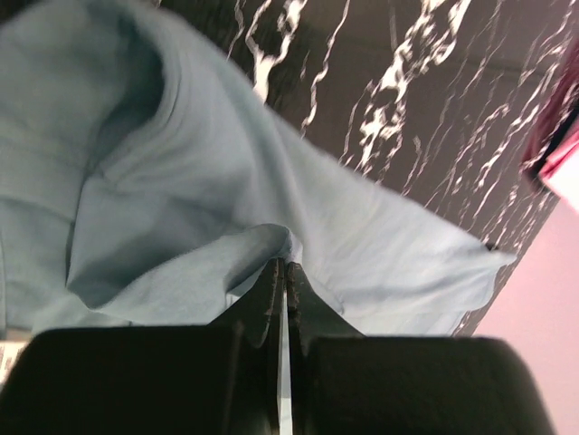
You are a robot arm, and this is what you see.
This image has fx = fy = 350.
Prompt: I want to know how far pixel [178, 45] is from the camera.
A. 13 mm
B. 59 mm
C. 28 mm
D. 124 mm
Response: D. 124 mm

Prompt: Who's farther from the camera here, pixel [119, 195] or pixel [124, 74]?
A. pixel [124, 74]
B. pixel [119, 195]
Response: B. pixel [119, 195]

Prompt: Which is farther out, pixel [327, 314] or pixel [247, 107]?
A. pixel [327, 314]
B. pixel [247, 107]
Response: B. pixel [247, 107]

